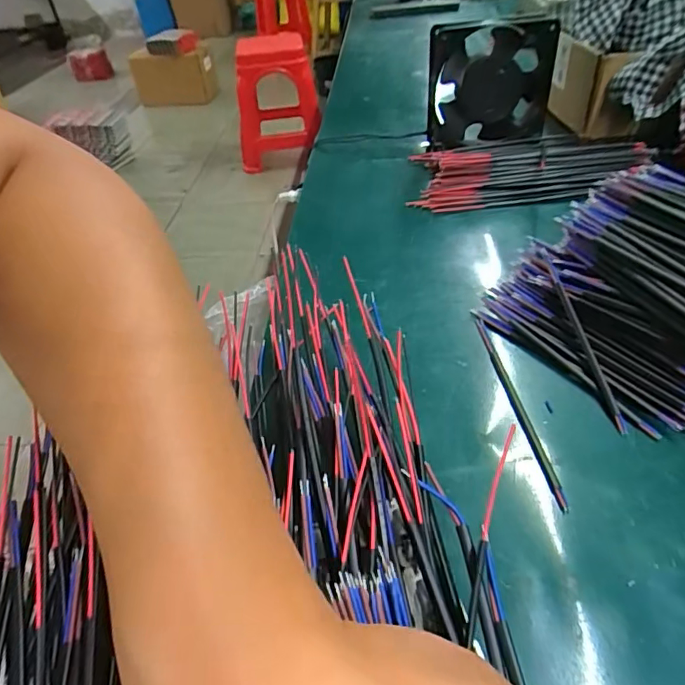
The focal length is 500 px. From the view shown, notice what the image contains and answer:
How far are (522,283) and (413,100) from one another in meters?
0.441

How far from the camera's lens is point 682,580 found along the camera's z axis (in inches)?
8.75

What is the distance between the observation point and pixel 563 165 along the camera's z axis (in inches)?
18.37

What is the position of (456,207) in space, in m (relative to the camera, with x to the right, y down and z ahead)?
(0.106, -0.126, 0.466)

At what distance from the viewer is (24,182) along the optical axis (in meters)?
0.187

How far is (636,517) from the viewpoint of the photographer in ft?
0.803

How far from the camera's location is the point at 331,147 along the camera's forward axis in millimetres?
586

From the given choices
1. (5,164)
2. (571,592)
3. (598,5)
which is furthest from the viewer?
(598,5)

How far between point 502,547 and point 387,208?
32.7 centimetres

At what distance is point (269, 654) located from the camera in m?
0.122

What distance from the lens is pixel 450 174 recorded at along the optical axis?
48.9cm

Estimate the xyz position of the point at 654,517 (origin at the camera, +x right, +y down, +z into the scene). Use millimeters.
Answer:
(152, 85, 244)

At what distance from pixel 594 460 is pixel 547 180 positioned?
0.292 m

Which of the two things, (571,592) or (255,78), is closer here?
(571,592)

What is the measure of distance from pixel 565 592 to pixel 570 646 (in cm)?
2.2

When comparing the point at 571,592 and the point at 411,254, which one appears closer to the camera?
the point at 571,592

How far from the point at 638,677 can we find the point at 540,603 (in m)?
0.041

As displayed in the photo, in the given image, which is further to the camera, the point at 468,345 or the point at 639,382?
the point at 468,345

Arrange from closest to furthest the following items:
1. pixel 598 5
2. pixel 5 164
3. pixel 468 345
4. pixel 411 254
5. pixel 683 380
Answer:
pixel 5 164, pixel 683 380, pixel 468 345, pixel 411 254, pixel 598 5

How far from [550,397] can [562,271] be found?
0.319 feet

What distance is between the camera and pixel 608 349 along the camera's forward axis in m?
0.316

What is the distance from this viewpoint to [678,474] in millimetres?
259

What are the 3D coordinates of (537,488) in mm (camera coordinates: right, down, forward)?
(101, 76, 260)
